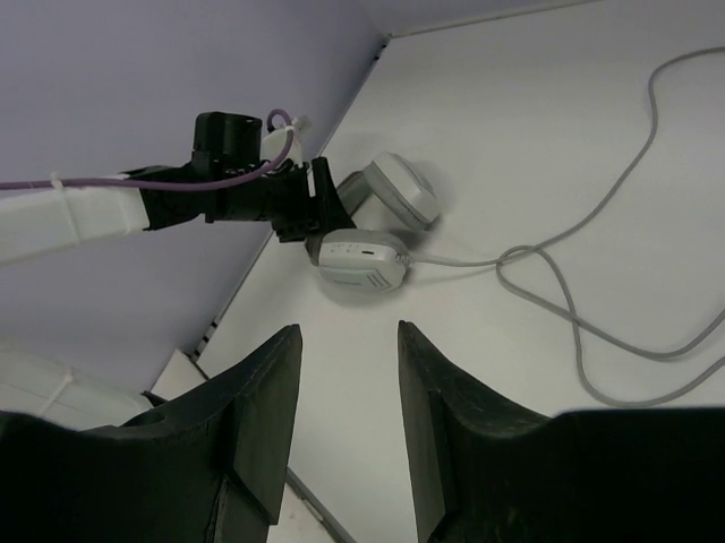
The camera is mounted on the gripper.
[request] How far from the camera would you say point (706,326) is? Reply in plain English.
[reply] Seen from the camera, point (706,326) lies at a depth of 33.7 centimetres.
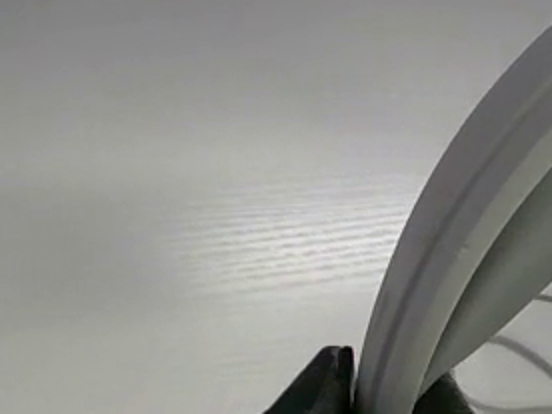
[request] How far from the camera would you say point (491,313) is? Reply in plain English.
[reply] Seen from the camera, point (491,313) lies at a depth of 11.1 centimetres.
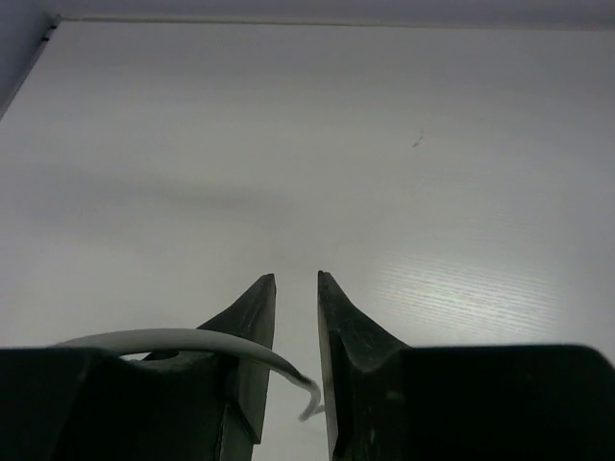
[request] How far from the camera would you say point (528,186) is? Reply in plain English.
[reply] Seen from the camera, point (528,186) lies at a depth of 40.3 centimetres.
